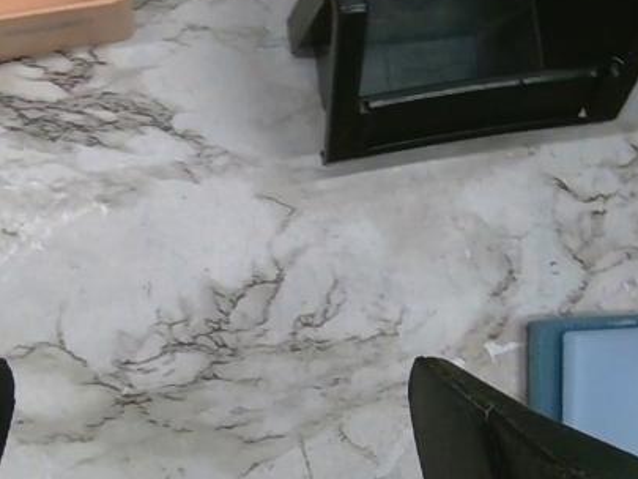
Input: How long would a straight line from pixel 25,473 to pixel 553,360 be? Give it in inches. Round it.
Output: 9 in
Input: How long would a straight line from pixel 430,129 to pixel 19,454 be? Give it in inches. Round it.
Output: 8 in
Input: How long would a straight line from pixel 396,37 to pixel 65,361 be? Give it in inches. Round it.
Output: 8 in
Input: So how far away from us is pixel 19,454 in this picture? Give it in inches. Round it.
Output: 10 in
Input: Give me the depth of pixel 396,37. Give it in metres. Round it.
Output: 0.30 m
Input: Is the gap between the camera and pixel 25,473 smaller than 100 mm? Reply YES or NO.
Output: NO
